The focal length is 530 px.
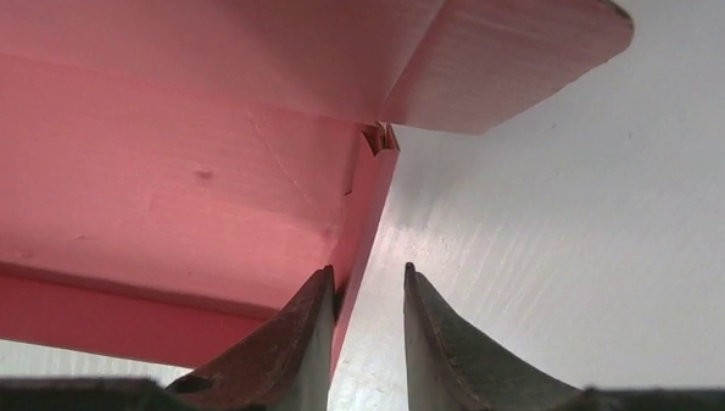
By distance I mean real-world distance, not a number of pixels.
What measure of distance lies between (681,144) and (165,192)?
15.1 centimetres

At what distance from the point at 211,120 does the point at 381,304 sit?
82 mm

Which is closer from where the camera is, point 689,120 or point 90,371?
point 689,120

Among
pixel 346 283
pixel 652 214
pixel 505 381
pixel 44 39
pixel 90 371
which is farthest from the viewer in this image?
pixel 90 371

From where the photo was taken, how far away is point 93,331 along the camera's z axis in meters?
0.159

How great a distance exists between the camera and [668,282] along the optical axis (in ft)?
0.573

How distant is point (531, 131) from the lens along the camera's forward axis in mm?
150

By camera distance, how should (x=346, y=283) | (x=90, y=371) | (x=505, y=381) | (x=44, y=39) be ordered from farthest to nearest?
1. (x=90, y=371)
2. (x=346, y=283)
3. (x=44, y=39)
4. (x=505, y=381)

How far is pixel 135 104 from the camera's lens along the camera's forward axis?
0.140m

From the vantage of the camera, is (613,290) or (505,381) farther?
(613,290)

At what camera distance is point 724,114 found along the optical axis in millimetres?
147

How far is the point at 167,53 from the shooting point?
106mm

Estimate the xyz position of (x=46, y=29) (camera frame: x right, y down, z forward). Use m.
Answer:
(-0.062, -0.034, 0.104)

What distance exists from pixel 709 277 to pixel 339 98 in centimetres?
14.4

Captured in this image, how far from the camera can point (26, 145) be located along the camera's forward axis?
0.146m

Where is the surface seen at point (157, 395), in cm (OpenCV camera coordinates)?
(-1.3, 1.2, 3.3)

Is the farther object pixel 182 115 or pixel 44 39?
pixel 182 115

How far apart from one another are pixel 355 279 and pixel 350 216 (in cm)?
2.0

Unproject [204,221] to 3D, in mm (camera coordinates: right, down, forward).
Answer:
(-47, 5, 157)

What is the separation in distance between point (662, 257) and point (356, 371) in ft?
0.371

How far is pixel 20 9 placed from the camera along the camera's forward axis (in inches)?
3.95

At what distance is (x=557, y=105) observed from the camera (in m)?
0.146

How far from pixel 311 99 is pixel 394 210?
0.057 meters
